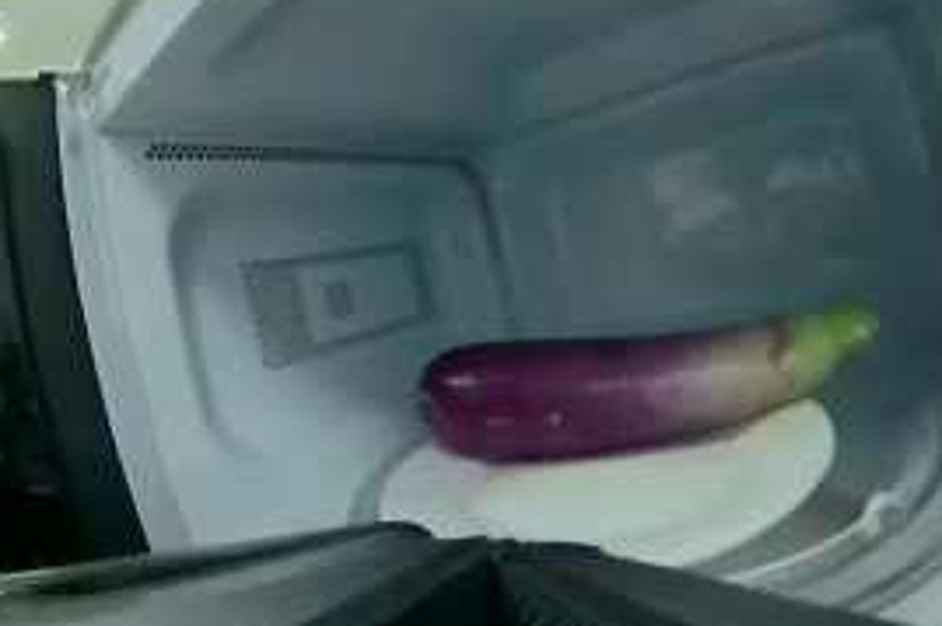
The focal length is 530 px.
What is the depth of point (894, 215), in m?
0.24
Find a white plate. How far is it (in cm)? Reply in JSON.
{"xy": [670, 508], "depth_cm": 14.3}
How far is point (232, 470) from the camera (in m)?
0.20
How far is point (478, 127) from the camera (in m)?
0.32
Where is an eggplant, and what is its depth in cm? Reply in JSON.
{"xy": [569, 396], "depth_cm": 17.4}
